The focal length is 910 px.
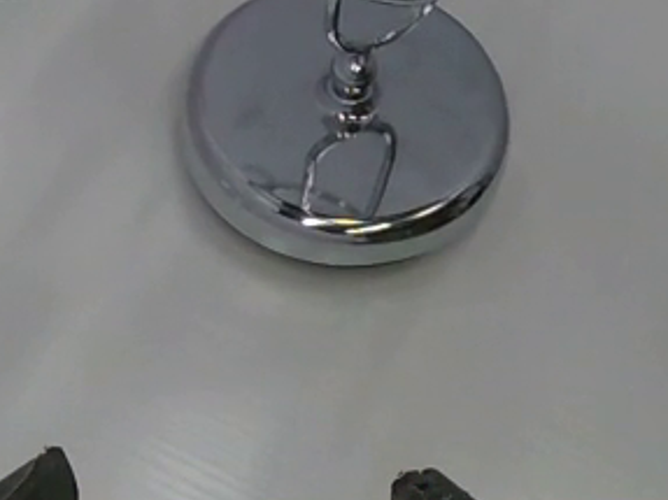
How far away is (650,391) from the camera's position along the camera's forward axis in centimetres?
41.4

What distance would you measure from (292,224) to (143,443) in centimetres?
11.5

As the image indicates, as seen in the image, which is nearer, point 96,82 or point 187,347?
point 187,347

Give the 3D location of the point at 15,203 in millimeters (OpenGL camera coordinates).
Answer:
(-140, 20, -396)

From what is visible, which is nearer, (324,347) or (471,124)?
(324,347)

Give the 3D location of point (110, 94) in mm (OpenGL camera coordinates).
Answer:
(-105, 72, -433)

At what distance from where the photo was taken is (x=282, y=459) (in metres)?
0.36

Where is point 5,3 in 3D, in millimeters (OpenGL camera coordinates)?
(-158, 118, -446)

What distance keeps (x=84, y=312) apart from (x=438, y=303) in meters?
0.15

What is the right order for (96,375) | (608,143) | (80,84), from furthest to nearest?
(608,143) > (80,84) > (96,375)

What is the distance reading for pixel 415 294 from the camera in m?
0.41

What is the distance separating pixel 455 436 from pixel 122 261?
161mm

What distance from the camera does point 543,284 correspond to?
16.89 inches

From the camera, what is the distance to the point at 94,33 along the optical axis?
0.45m

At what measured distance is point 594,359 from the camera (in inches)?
16.37

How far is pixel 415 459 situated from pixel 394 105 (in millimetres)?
166

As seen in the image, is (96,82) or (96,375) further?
(96,82)

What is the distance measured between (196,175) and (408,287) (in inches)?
4.23

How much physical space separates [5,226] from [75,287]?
4.2 cm

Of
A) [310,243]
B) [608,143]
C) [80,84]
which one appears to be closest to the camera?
[310,243]

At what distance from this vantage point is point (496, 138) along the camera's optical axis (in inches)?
17.40

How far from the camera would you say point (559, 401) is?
402 mm

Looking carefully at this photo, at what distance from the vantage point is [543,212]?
44.9 cm
